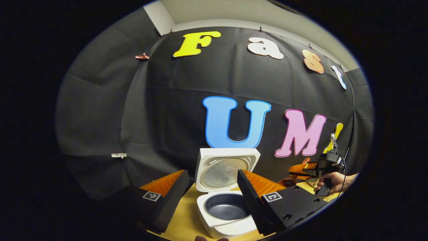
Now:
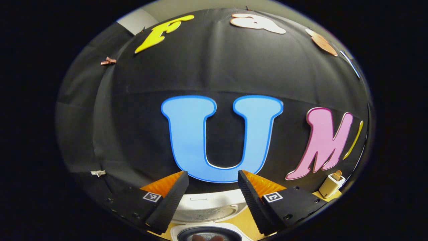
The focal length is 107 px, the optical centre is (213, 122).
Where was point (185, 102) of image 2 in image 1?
[219, 100]
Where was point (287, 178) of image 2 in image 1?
[275, 154]
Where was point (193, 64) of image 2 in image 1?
[224, 78]
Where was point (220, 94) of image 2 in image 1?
[239, 98]
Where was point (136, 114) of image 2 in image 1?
[176, 104]
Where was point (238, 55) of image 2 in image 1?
[250, 76]
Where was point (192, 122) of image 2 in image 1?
[221, 111]
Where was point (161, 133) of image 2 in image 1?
[198, 118]
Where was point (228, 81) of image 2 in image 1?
[243, 91]
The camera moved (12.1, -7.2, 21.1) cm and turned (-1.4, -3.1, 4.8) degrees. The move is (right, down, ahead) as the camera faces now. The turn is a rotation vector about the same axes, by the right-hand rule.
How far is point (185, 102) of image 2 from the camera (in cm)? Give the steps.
Match in image 1: (219, 100)
Lens distortion: small
Corrected for the turn = (219, 100) rotated by (1.4, 3.1, -4.8) degrees = (223, 96)
Shift in x = 223 − 185 = 38 px
Pixels from centre = 223 − 213 = 10 px
Depth = (focal length × move right − pixels from centre × move ahead) / shift = (107 × 12.1 − 10 × 21.1) / 38 = (1294.7 − 211) / 38 = 1083.7 / 38 = 28.5 cm
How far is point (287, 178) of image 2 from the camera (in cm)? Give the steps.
Match in image 1: (275, 154)
Lens distortion: too large to triangulate
Depth ≈ 26.0 cm
